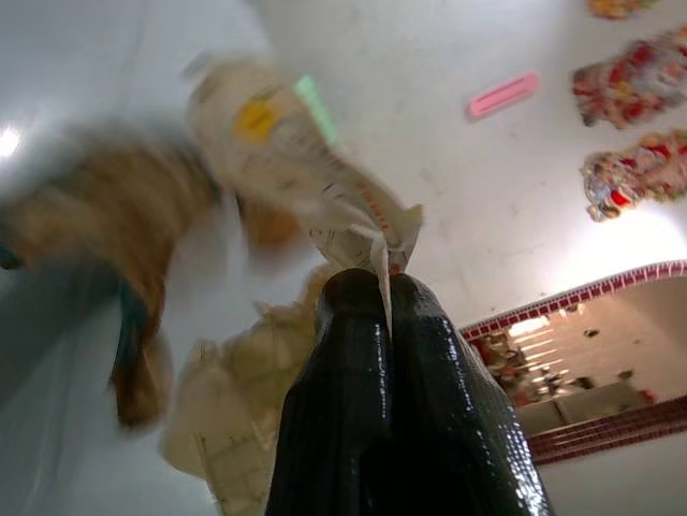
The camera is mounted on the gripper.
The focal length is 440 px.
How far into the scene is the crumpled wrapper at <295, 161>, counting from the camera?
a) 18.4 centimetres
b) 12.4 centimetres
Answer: b
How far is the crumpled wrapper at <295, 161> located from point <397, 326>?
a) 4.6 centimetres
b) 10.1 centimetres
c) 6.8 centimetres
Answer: c
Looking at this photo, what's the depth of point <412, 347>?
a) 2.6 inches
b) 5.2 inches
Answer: a
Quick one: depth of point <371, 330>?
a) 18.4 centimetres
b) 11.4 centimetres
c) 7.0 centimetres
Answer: c
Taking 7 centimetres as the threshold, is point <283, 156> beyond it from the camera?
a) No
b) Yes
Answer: b
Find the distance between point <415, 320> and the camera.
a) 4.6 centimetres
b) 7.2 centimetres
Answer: b
